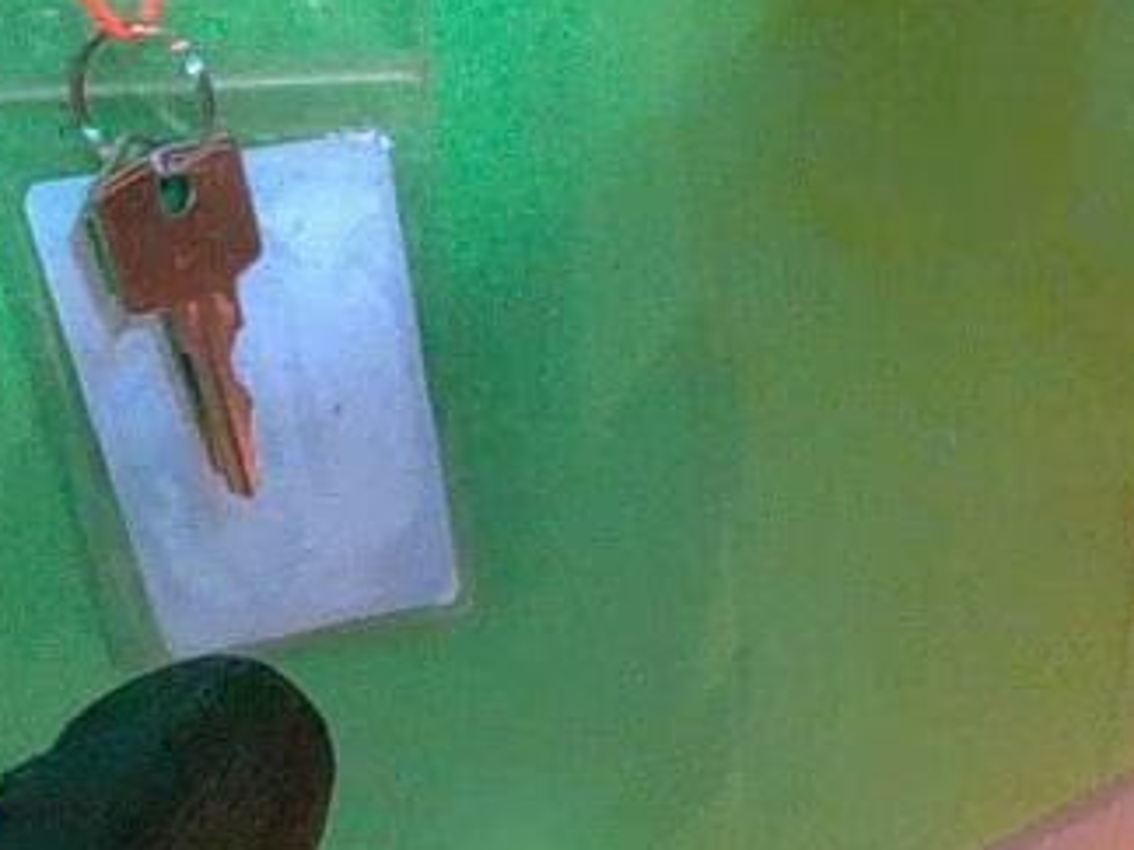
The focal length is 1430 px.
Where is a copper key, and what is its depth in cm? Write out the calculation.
Pixel: (180, 232)
Edge pixels: (157, 147), (243, 493)
Span in pixels = √((243 - 157)² + (493 - 147)²) = 357 px
Physical span ≈ 4.9 cm
Depth = focal length · physical span / span in pixels = 1430 · 4.9 / 357 = 19.6 cm
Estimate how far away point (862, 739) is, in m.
0.322
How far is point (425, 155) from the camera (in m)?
0.203
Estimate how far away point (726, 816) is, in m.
0.313
